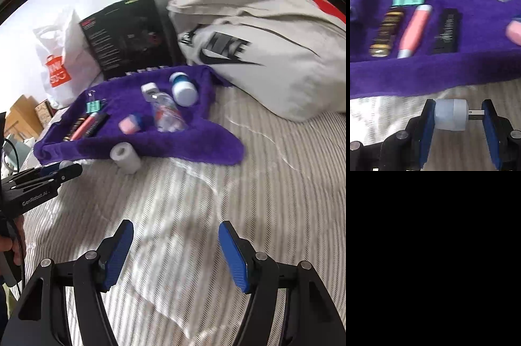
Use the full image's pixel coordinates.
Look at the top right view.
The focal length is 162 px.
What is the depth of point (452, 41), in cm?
16.9
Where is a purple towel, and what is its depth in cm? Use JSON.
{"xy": [474, 62], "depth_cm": 13.1}
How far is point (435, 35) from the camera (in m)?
0.181
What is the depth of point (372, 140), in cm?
11.7
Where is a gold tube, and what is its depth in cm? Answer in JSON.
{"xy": [386, 32], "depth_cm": 17.0}
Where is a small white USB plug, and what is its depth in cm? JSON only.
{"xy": [452, 115], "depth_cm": 10.4}
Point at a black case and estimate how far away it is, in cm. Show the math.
Location: (447, 31)
Edge pixels: (437, 30), (459, 33)
Size in pixels = √((459 − 437)² + (33 − 30)²) = 22 px
True size ≈ 2.5 cm
Distance = focal length × true size ÷ size in pixels = 162 × 2.5 ÷ 22 = 18.4 cm
